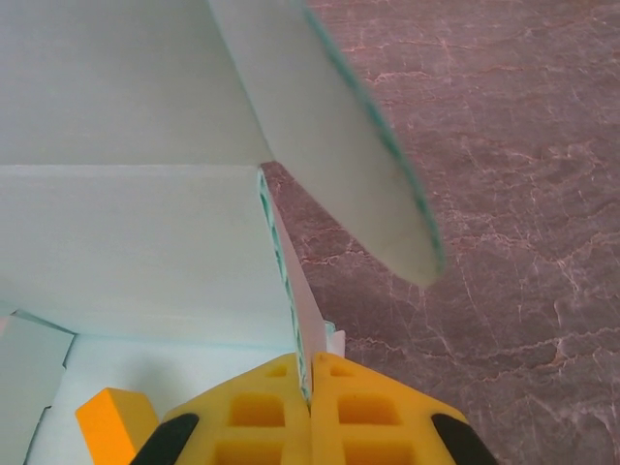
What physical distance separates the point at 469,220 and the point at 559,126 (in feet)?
0.331

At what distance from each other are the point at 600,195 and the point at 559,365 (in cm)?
10.9

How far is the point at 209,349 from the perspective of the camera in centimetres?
18.8

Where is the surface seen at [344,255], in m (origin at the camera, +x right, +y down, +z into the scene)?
(0.017, 0.015, 0.218)

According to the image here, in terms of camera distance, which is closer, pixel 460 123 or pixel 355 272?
pixel 355 272

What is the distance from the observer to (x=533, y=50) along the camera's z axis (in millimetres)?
291

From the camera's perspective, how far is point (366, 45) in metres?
0.314

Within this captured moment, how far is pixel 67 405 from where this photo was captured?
0.184m

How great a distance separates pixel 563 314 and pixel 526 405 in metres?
0.051

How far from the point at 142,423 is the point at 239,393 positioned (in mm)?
119

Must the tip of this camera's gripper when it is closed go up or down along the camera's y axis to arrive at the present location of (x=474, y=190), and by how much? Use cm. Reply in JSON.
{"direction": "up", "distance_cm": 5.9}

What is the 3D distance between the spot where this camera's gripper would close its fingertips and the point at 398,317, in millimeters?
113

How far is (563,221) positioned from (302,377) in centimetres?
20.5

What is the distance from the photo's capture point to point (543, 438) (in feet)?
0.539

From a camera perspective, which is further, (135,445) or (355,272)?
(355,272)

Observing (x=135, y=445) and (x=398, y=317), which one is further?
(x=398, y=317)

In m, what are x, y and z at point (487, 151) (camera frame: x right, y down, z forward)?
(0.114, -0.051, 0.246)

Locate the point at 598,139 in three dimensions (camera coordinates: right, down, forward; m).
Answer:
(0.184, -0.058, 0.242)

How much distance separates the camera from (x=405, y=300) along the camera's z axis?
0.201 m

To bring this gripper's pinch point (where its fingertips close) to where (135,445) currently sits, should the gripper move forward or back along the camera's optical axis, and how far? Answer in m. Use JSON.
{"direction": "forward", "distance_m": 0.053}

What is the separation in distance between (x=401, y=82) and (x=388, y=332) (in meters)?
0.191

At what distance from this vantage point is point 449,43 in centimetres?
30.6

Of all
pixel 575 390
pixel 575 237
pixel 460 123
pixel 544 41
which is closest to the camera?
pixel 575 390

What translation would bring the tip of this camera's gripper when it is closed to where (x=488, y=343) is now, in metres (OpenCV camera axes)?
(0.086, 0.021, 0.093)

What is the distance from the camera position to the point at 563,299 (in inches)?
7.61

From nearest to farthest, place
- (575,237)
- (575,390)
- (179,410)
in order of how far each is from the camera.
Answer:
(179,410) → (575,390) → (575,237)

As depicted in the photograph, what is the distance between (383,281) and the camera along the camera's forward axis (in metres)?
0.208
